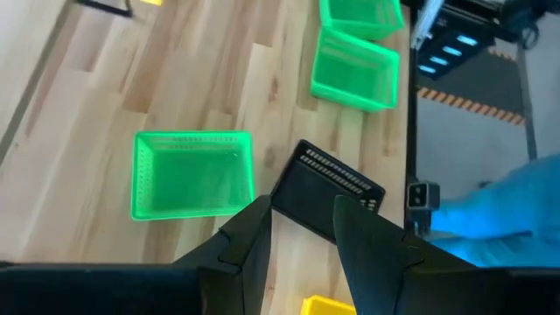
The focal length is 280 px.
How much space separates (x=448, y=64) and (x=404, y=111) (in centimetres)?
34.5

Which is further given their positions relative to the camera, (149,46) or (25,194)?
(149,46)

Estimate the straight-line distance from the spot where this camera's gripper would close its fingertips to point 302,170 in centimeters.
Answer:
35.5

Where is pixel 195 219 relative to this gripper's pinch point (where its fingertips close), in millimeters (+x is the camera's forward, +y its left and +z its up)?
(298, 135, -66)

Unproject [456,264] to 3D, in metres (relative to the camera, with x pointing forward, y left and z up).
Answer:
(0.060, -0.037, -0.022)

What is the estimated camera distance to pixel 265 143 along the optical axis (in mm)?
460

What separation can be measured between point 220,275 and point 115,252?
1.340 feet

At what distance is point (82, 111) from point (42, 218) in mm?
152

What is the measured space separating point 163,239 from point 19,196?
186 mm

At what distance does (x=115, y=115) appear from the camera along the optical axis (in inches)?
16.27

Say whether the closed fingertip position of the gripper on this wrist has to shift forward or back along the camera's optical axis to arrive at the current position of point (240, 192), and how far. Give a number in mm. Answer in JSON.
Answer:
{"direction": "forward", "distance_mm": 322}

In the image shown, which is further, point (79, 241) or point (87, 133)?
point (87, 133)

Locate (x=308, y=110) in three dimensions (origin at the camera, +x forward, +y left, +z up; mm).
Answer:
(494, -46, 86)

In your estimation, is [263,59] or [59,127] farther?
[263,59]

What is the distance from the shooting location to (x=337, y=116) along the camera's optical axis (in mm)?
505

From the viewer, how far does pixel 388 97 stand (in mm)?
490

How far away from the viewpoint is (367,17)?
0.547 meters

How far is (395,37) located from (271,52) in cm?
27.4

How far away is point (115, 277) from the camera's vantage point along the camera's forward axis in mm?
34

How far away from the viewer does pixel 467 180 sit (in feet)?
5.177

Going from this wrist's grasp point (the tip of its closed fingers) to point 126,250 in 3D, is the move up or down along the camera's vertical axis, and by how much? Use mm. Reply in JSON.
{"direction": "down", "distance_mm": 102}

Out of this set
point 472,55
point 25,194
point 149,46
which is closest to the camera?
point 25,194

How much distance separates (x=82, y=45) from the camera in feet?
1.392

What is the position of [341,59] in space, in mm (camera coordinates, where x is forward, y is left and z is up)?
(530, -112, 189)

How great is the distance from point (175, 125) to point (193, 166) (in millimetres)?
70

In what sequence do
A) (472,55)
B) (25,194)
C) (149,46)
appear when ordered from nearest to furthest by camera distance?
1. (25,194)
2. (149,46)
3. (472,55)

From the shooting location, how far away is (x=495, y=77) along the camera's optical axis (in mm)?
1824
